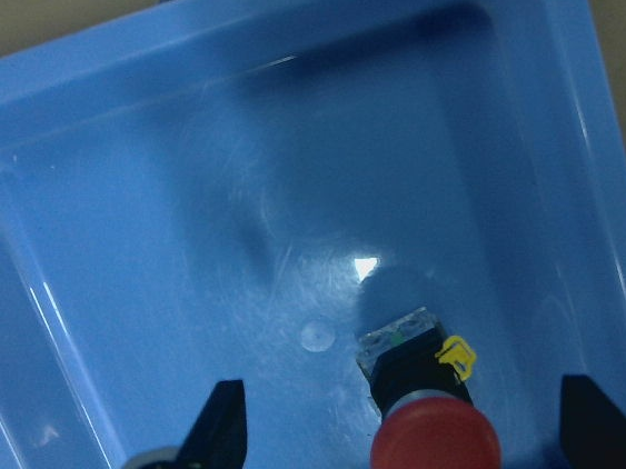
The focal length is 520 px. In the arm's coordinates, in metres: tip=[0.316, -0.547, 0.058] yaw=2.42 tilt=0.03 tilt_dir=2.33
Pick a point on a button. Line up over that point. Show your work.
Button: at (428, 403)
Going straight down, the gripper lands at: (398, 389)
Offset right in the picture ≈ 0.008 m
Offset up in the picture ≈ 0.002 m
Picture right, in the arm's axes = (cos(yaw), sin(yaw)) = (cos(2.42), sin(2.42)) = (-0.751, 0.661)
Picture up, in the arm's axes = (-sin(yaw), cos(yaw)) = (-0.661, -0.751)
Move = offset right × picture right + offset up × picture up = 0.008 × (-0.751, 0.661) + 0.002 × (-0.661, -0.751) = (-0.007, 0.004) m
New position = tip + move = (0.316, -0.547) + (-0.007, 0.004) = (0.309, -0.543) m
Distance to move = √((-0.007)² + 0.004²) = 0.008 m
Lined up to begin with (within 0.02 m)? 0.008 < 0.02, so yes
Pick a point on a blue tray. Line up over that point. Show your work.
Blue tray: at (224, 158)
Going straight down, the gripper lands at: (398, 389)
Offset right in the picture ≈ -0.063 m
Offset up in the picture ≈ 0.071 m
Picture right, in the arm's axes = (cos(yaw), sin(yaw)) = (cos(2.42), sin(2.42)) = (-0.751, 0.661)
Picture up, in the arm's axes = (-sin(yaw), cos(yaw)) = (-0.661, -0.751)
Move = offset right × picture right + offset up × picture up = -0.063 × (-0.751, 0.661) + 0.071 × (-0.661, -0.751) = (0.000, -0.095) m
New position = tip + move = (0.316, -0.547) + (0.000, -0.095) = (0.316, -0.642) m
Distance to move = √(0.000² + (-0.095)²) = 0.095 m
Lined up to begin with (within 0.02 m)? 0.095 ≥ 0.02, so no
